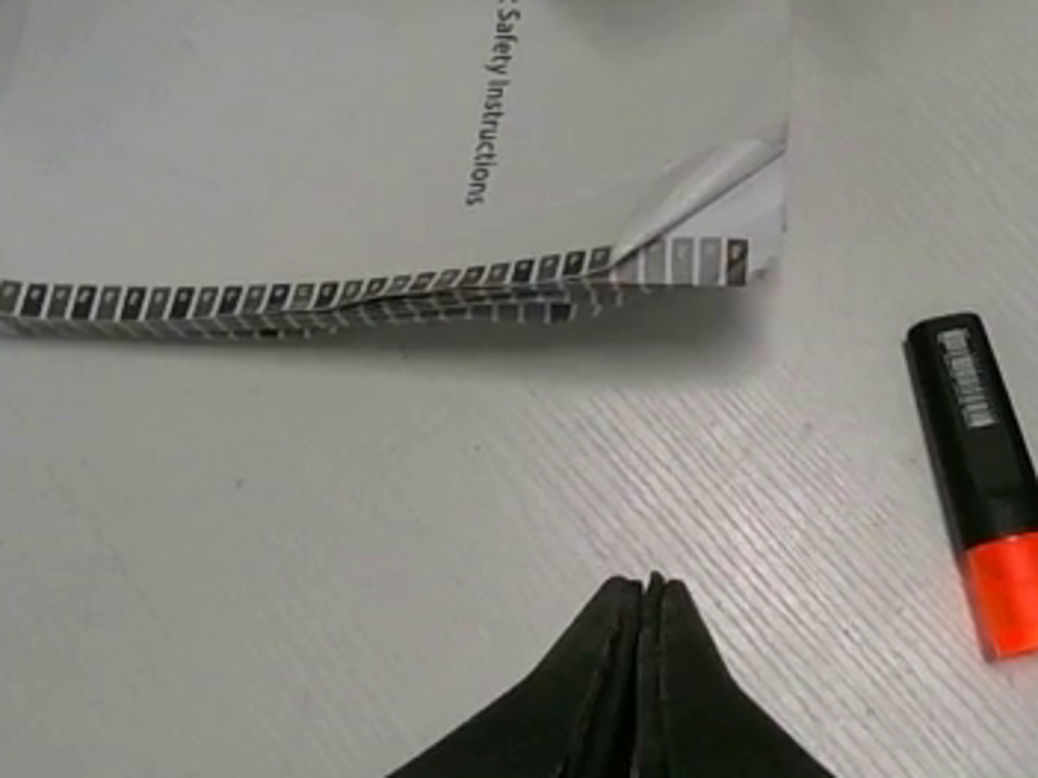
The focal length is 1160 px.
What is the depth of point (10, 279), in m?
0.350
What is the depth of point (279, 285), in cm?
34.8
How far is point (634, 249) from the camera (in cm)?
32.1
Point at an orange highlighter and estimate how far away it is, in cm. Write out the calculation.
Location: (992, 498)
Edges: (943, 319), (1037, 649)
Span in pixels = sqrt((1037 - 943)^2 + (649 - 319)^2) = 343 px
Actual span: about 10.3 cm
Depth = focal length * actual span / span in pixels = 1160 * 10.3 / 343 = 34.8 cm
